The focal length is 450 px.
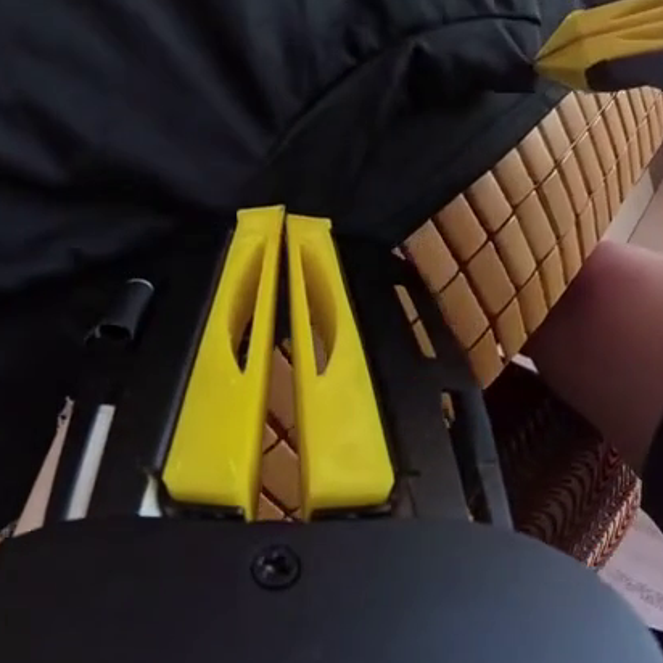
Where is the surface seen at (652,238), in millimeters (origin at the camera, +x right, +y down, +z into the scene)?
(1006, -226, 1204)

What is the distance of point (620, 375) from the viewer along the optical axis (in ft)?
1.047

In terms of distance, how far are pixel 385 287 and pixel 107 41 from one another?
0.118 m

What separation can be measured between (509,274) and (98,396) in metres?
0.204

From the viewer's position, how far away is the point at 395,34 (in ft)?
0.525

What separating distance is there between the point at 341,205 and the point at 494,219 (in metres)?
0.087

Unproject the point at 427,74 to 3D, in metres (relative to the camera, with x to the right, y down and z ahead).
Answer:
(0.043, -0.106, 0.169)

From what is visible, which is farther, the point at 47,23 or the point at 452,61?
the point at 452,61

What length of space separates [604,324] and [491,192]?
0.654 feet

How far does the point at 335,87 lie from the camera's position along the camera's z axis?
0.155 meters

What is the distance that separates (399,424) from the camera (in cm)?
7.6

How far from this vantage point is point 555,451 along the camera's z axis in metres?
0.381

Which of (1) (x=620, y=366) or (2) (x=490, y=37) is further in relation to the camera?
(1) (x=620, y=366)

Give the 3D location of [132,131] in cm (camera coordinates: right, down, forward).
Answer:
(-6.5, -6.2, 12.7)

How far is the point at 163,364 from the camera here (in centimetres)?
7.9

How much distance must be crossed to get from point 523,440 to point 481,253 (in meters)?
0.257

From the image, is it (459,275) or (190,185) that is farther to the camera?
(459,275)

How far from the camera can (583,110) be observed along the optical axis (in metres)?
0.230

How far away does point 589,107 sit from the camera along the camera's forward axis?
0.233 metres

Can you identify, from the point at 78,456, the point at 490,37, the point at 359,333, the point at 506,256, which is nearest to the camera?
the point at 78,456

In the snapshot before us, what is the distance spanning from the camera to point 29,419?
13.5 cm

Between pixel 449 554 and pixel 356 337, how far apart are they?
0.044 metres

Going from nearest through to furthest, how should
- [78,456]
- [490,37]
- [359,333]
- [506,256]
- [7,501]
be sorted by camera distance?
[78,456]
[359,333]
[7,501]
[490,37]
[506,256]
